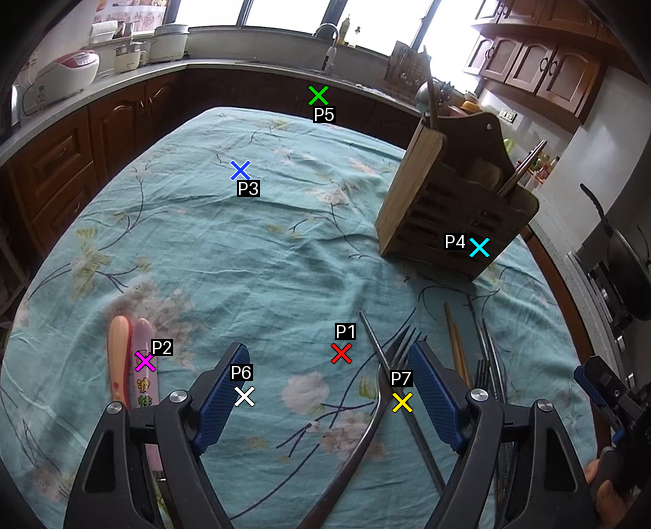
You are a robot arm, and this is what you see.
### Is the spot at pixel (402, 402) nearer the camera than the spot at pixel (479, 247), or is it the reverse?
spot at pixel (402, 402)

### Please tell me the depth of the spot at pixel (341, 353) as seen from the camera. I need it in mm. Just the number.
198

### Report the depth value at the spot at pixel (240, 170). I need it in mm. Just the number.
311

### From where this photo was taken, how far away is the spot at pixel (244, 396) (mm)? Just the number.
155

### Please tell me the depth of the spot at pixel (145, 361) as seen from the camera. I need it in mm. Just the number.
136

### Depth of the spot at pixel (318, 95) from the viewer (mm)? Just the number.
1050

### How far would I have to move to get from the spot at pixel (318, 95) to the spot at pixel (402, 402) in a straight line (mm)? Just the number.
1354

